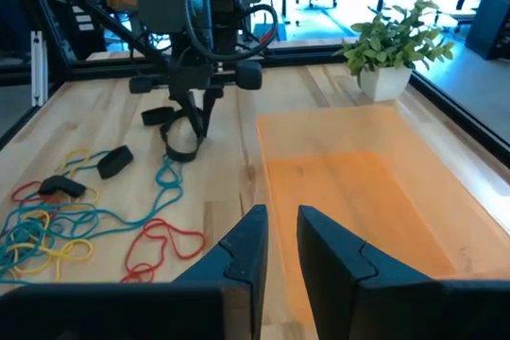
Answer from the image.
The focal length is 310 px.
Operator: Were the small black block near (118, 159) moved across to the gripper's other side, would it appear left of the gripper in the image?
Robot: no
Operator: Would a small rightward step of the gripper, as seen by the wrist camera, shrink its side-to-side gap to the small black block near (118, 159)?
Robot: no
